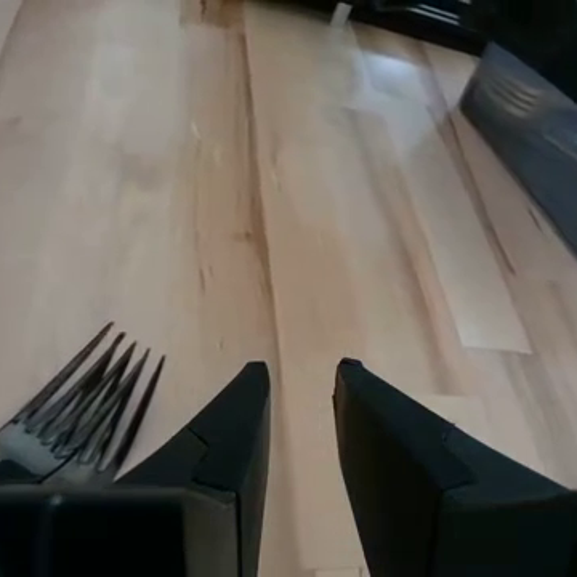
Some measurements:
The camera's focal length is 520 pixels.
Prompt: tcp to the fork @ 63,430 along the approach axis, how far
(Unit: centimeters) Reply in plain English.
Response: Counting only the direction the gripper points, the fork @ 63,430 is ahead of the jaw tips by 4.2 cm.

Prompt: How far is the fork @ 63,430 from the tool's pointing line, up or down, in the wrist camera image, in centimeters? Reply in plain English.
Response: Seen from the wrist camera, the fork @ 63,430 sits off the gripper axis vertically, at 4.3 cm down.

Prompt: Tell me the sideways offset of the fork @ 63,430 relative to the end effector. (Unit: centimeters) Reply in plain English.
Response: Lining my fingers up with the fork @ 63,430 takes a sideways move of 7.3 cm left.

